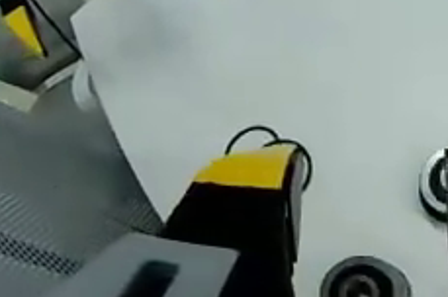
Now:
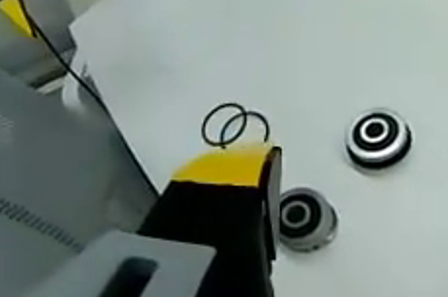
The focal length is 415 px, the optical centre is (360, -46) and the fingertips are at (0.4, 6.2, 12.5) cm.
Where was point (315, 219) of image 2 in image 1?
out of view
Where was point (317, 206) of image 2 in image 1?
[388, 283]
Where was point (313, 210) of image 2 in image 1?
[383, 289]
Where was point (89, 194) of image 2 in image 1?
[80, 217]
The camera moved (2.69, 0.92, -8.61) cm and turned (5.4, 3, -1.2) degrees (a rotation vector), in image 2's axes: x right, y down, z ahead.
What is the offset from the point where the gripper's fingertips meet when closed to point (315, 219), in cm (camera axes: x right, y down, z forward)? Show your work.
Match in image 1: out of view, so can't triangulate
Depth by eye ≈ 20.9 cm
Right of the camera ≈ -2.7 cm
Down from the camera ≈ 15.8 cm
From the fingertips = (right, down, depth) − fingertips = (-2.7, 15.8, 20.9) − (0.4, 6.2, 12.5) = (-3.1, 9.6, 8.4) cm
Between the fingers? no
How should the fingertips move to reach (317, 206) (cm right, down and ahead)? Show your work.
Match in image 1: (388, 283)
Lens distortion: too large to triangulate
Depth by eye ≈ 21.8 cm
Right of the camera ≈ -2.6 cm
Down from the camera ≈ 15.3 cm
From the fingertips = (right, down, depth) − fingertips = (-2.6, 15.3, 21.8) − (0.4, 6.2, 12.5) = (-3.0, 9.1, 9.3) cm
Between the fingers? no
